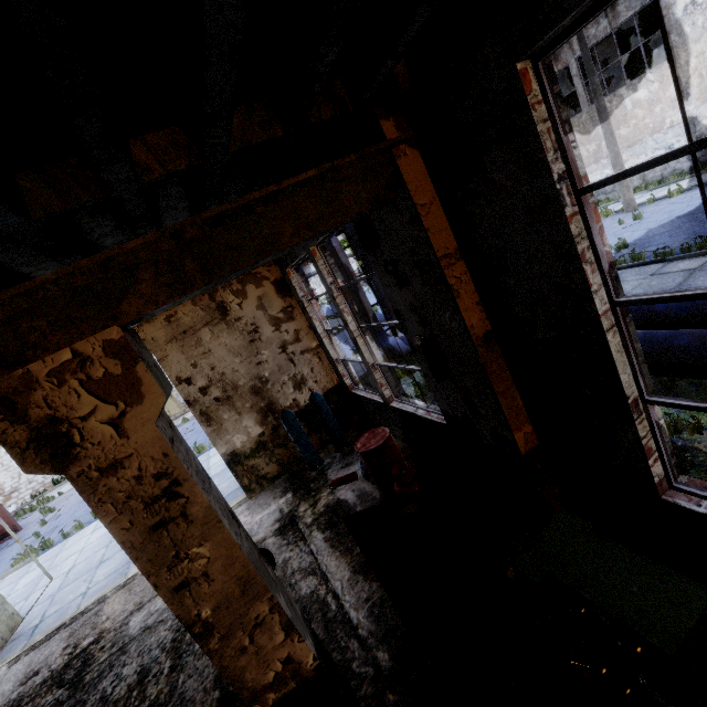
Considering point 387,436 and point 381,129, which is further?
point 387,436

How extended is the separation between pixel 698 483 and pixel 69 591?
39.2 ft

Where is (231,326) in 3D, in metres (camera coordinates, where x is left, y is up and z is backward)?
(2.70, 0.60, -7.82)

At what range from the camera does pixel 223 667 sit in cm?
248

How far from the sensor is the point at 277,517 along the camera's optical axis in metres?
6.88

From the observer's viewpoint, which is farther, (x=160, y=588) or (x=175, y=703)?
(x=175, y=703)

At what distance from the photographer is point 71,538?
1181 cm

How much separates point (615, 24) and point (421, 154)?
2362cm

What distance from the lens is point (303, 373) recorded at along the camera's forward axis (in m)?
8.48

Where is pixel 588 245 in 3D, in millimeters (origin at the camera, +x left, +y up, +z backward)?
(-1520, 697, -2289)

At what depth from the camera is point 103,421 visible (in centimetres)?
216

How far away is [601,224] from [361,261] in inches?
368

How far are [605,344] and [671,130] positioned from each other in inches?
917

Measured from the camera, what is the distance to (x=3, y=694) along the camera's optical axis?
5.91 m

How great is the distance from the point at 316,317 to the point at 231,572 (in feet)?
20.0

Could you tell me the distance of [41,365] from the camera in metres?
2.04

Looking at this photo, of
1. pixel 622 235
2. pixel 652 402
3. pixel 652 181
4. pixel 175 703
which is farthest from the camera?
pixel 652 181

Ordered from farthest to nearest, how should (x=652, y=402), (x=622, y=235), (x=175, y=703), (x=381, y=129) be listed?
(x=622, y=235)
(x=175, y=703)
(x=381, y=129)
(x=652, y=402)

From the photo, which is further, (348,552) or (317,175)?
(348,552)

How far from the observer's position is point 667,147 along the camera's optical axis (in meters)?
17.9

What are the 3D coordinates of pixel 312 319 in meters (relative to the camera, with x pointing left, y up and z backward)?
(0.95, 0.77, -8.08)

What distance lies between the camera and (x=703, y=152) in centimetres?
1695

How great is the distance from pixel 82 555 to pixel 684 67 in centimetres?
3007
